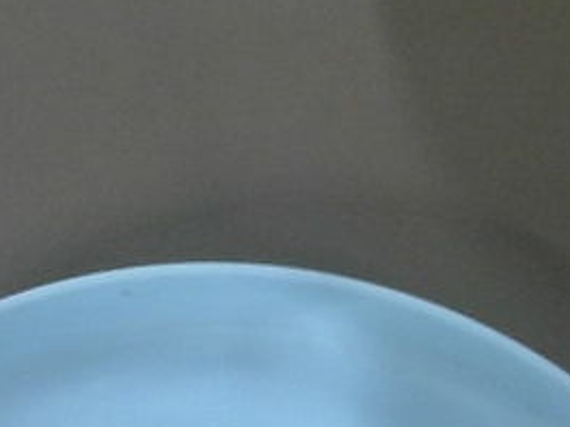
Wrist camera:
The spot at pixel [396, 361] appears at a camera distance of 15.6 cm.
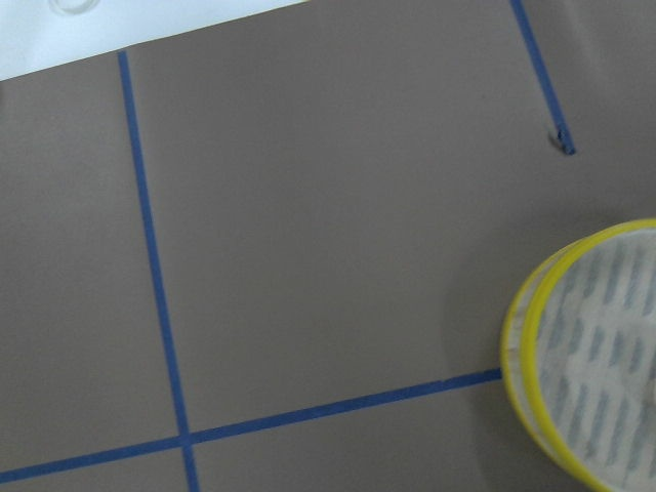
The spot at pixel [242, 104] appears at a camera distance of 45.6 cm.
